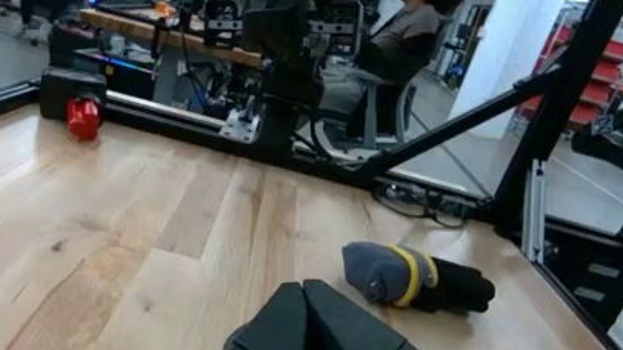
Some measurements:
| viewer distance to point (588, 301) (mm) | 815 |
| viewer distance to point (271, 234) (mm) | 538 |
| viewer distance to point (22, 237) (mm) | 391 |
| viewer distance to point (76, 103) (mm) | 645 |
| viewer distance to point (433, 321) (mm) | 467 |
